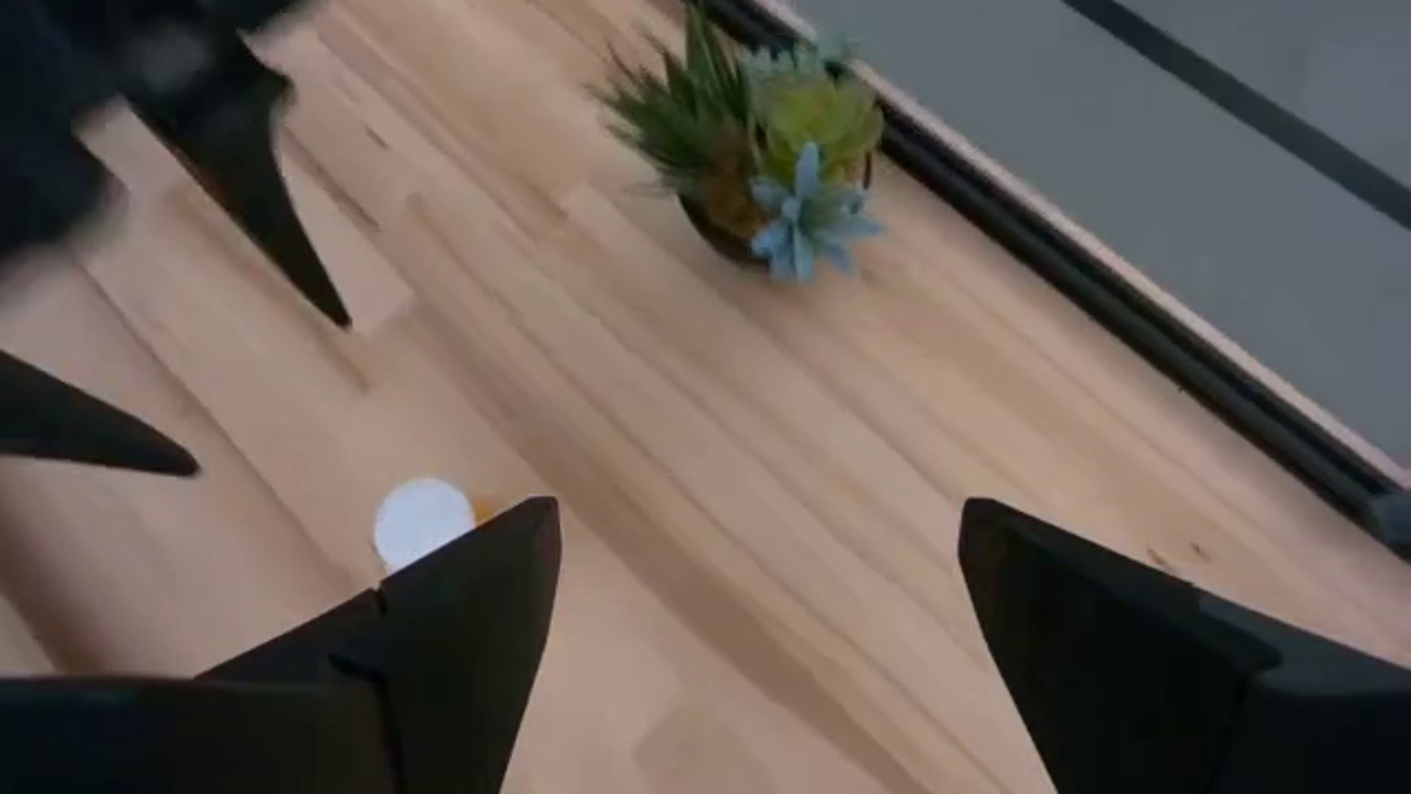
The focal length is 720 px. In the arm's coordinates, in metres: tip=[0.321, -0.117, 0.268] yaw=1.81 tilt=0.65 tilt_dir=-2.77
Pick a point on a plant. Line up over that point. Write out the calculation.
Plant: pixel (752, 122)
Spot straight below the gripper: (770, 591)
Error right in the image ≈ -0.003 m
Error up in the image ≈ 0.206 m
Image right, in the arm's axes = (cos(yaw), sin(yaw)) = (cos(1.81), sin(1.81)) = (-0.237, 0.972)
Image up, in the arm's axes = (-sin(yaw), cos(yaw)) = (-0.972, -0.237)
Move = error right * image right + error up * image up = -0.003 * (-0.237, 0.972) + 0.206 * (-0.972, -0.237) = (-0.200, -0.052) m
Target = tip + move = (0.321, -0.117) + (-0.200, -0.052) = (0.121, -0.169) m
Length of the move = sqrt((-0.200)^2 + (-0.052)^2) = 0.207 m
Already lined up (within 0.02 m)? 0.207 >= 0.02, so no
